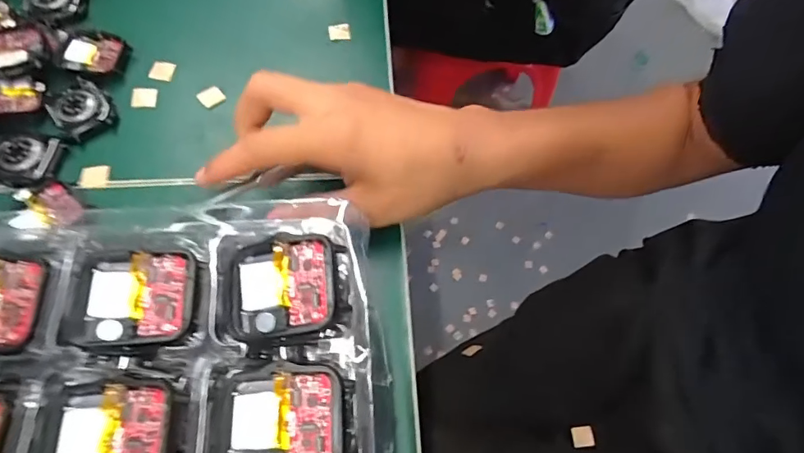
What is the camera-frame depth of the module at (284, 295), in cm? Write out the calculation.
Edges: (234, 289), (334, 289)
True size across the view ≈ 3.7 cm
Apparent size = 334 - 234 = 100 px
Focal length ≈ 470 px
Depth = focal length · true size / apparent size = 470 · 3.7 / 100 = 17.4 cm
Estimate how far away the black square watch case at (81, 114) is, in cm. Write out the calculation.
Edges: (58, 128), (107, 93)
True size across the view ≈ 4.1 cm
Apparent size = √((107 - 58)² + (128 - 93)²) = 60 px
Depth = focal length · true size / apparent size = 470 · 4.1 / 60 = 32.1 cm
